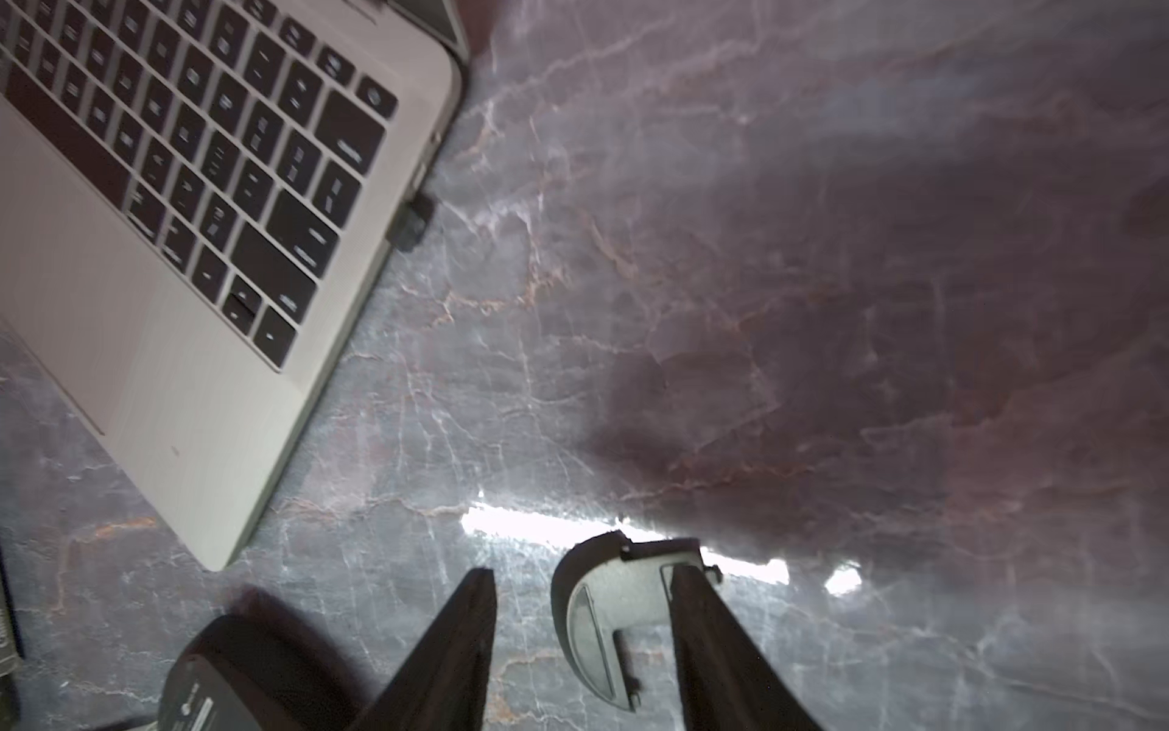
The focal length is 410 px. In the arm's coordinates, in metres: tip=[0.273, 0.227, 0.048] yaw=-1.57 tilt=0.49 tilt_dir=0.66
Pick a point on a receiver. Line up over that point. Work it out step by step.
Receiver: at (412, 220)
Spot straight below the gripper: (616, 517)
Error right in the image: about -0.065 m
Error up in the image: about 0.087 m
Image right, in the arm's axes = (cos(yaw), sin(yaw)) = (cos(-1.57), sin(-1.57)) = (0.001, -1.000)
Image up, in the arm's axes = (-sin(yaw), cos(yaw)) = (1.000, 0.001)
Move = error right * image right + error up * image up = -0.065 * (0.001, -1.000) + 0.087 * (1.000, 0.001) = (0.087, 0.065) m
New position = tip + move = (0.273, 0.227) + (0.087, 0.065) = (0.360, 0.292) m
Length of the move = sqrt(0.087^2 + 0.065^2) = 0.109 m
Lined up before the move (within 0.02 m)? 0.109 >= 0.02, so no
